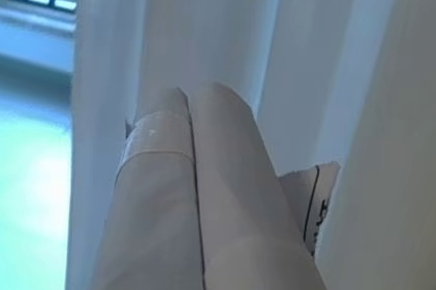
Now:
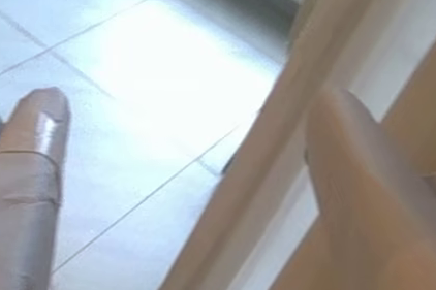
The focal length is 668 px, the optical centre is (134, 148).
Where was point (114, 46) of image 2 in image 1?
[32, 192]
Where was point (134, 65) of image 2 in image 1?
[56, 204]
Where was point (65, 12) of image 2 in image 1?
out of view
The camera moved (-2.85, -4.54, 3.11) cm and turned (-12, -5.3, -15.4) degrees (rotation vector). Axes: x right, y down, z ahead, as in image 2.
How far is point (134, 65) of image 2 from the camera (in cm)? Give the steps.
Same point in image 1: (56, 204)
Lens distortion: small
Without the rotation = (56, 204) rotated by (12, 5.3, 15.4) degrees = (124, 51)
Disparity in y = 51 - 65 = -14 px
Pixels from centre = 51 - 148 = -97 px
Depth = (focal length * move down - pixels from centre * move ahead) / disparity = (668 * (-4.54) - (-97) * 3.11) / (-14) = (-3032.72 - (-301.67)) / (-14) = -2731.05 / (-14) = 195.1 cm
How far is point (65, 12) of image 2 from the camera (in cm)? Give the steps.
Same point in image 1: out of view, so can't triangulate
Estimated depth ≈ 206.1 cm
